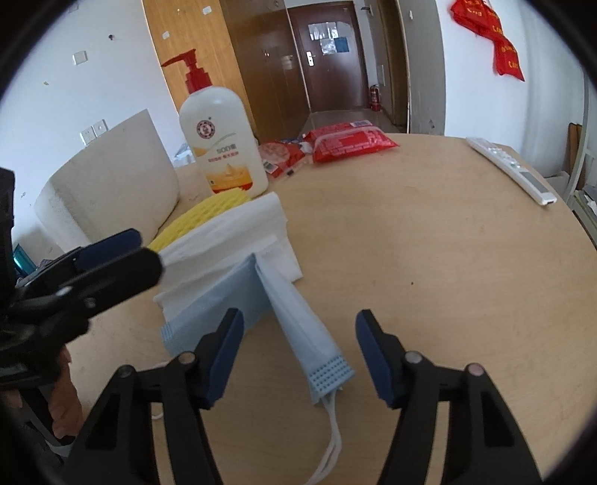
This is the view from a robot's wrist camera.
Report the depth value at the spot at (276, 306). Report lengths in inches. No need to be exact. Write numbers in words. Five inches
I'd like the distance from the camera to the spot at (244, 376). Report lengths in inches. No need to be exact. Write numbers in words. Five inches
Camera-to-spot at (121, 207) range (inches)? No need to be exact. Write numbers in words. Eight inches
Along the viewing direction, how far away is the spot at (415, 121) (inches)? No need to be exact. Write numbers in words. Sixty-two inches
